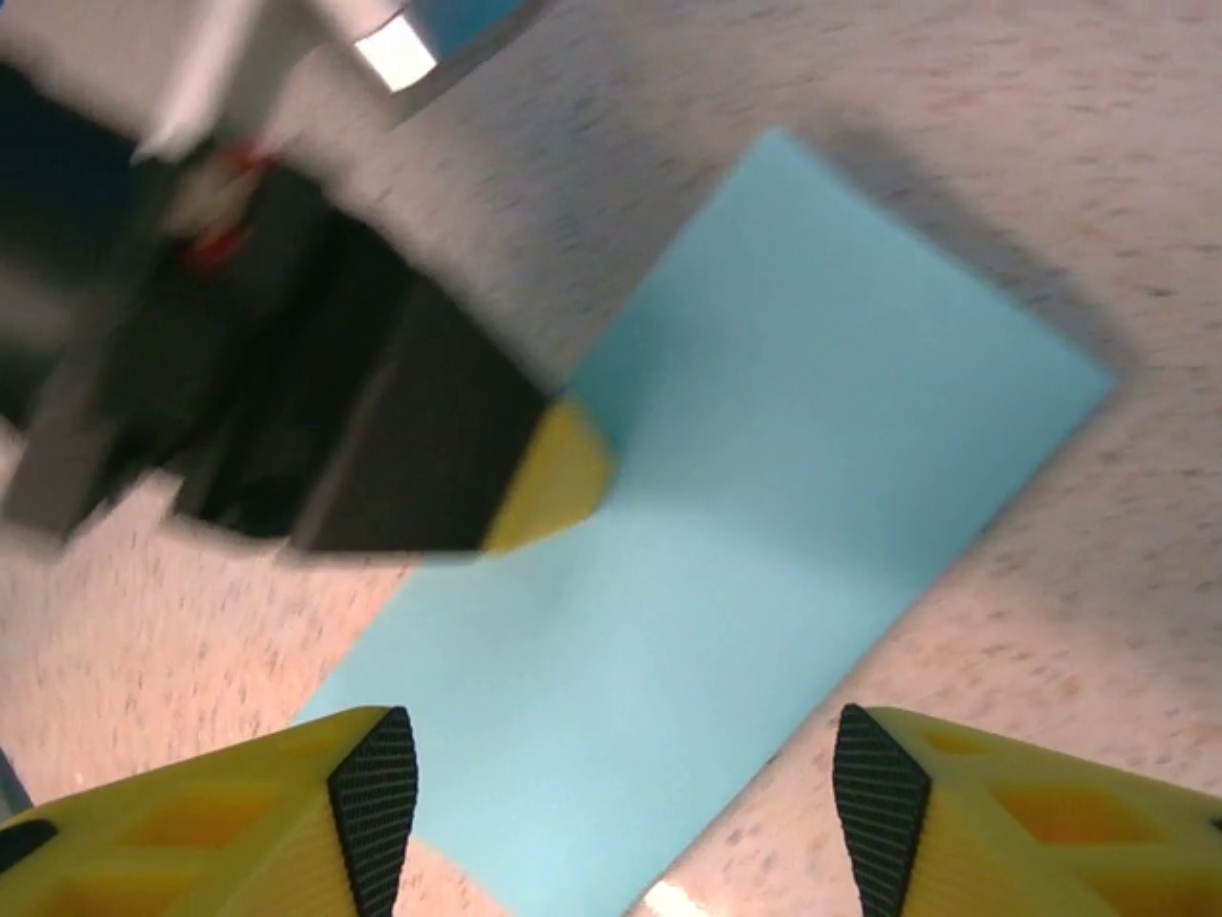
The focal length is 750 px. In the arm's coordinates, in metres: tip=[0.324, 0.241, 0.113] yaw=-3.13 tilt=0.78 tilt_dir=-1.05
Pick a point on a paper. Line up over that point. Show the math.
Paper: pixel (764, 593)
Where the gripper would land: (797, 685)
Error right in the picture ≈ -0.005 m
Error up in the picture ≈ 0.021 m
Picture right, in the arm's axes = (cos(yaw), sin(yaw)) = (cos(-3.13), sin(-3.13)) = (-1.000, -0.012)
Picture up, in the arm's axes = (-sin(yaw), cos(yaw)) = (0.012, -1.000)
Move = error right × picture right + error up × picture up = -0.005 × (-1.000, -0.012) + 0.021 × (0.012, -1.000) = (0.005, -0.021) m
New position = tip + move = (0.324, 0.241) + (0.005, -0.021) = (0.329, 0.220) m
Distance to move = √(0.005² + (-0.021)²) = 0.022 m
Lined up already (within 0.02 m)? 0.022 ≥ 0.02, so no
